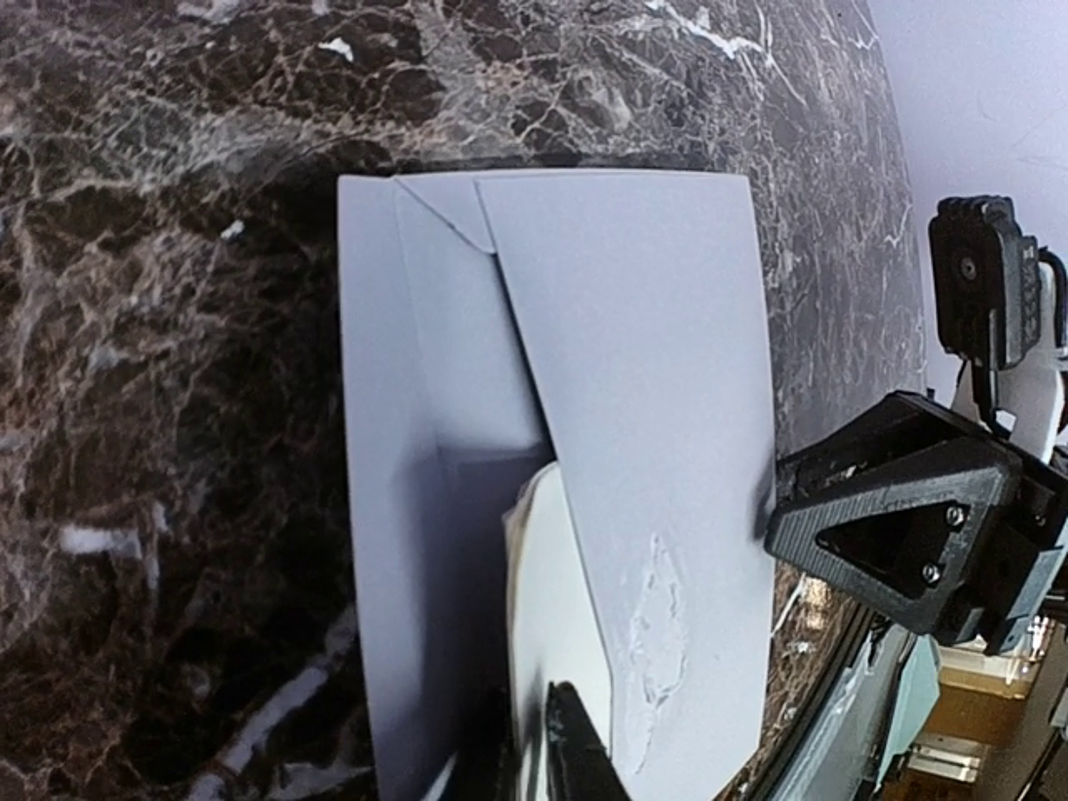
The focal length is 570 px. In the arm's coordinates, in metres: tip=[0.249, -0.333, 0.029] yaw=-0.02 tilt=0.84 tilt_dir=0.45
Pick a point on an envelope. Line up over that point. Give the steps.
Envelope: pixel (539, 316)
Spot straight below the gripper: (471, 672)
Offset right in the picture ≈ 0.026 m
Offset up in the picture ≈ 0.070 m
Picture right, in the arm's axes = (cos(yaw), sin(yaw)) = (cos(-0.02), sin(-0.02)) = (1.000, -0.020)
Picture up, in the arm's axes = (-sin(yaw), cos(yaw)) = (0.020, 1.000)
Move = offset right · picture right + offset up · picture up = 0.026 · (1.000, -0.020) + 0.070 · (0.020, 1.000) = (0.027, 0.069) m
Target = tip + move = (0.249, -0.333) + (0.027, 0.069) = (0.276, -0.264) m
Length of the move = √(0.027² + 0.069²) = 0.074 m
Lined up before the move (within 0.02 m)? 0.074 ≥ 0.02, so no
